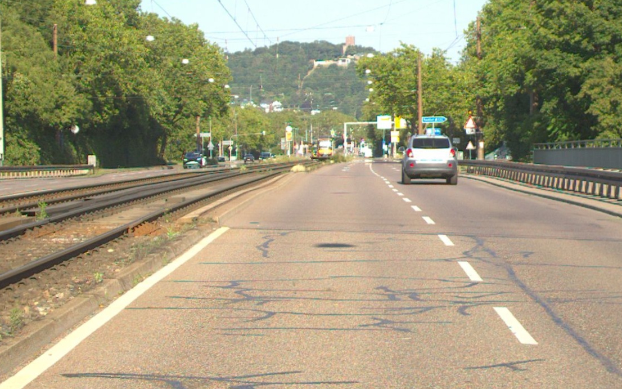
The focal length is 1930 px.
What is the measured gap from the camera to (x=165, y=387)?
11.9 m

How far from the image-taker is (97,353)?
1383cm

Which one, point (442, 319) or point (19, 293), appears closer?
point (442, 319)

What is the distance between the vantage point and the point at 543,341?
14.5 meters

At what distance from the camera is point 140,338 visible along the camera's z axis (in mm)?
14621

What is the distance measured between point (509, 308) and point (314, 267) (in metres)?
5.35

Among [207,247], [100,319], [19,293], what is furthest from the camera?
[207,247]

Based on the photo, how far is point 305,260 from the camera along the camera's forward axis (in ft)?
75.9

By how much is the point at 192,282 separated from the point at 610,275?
15.0 ft

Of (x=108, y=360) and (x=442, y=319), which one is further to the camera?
(x=442, y=319)

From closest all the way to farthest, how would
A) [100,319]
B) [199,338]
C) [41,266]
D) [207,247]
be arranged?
1. [199,338]
2. [100,319]
3. [41,266]
4. [207,247]

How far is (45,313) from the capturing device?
15.1m

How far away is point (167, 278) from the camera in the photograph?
20.2 meters

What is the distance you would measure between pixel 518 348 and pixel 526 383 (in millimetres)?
1965

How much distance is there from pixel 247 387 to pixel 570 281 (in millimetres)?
8629

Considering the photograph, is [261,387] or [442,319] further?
[442,319]

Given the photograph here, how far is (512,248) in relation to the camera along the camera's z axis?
2502cm

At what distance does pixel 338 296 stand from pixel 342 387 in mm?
6367

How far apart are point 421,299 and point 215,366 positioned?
5.32m

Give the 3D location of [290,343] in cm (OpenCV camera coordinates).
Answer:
(-15, 109, 1428)

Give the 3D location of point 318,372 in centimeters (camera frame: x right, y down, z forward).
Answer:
(5, 115, 1256)

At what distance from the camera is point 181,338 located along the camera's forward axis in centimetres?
1467

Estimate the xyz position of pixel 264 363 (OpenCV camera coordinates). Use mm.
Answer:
(-313, 1134, 13052)
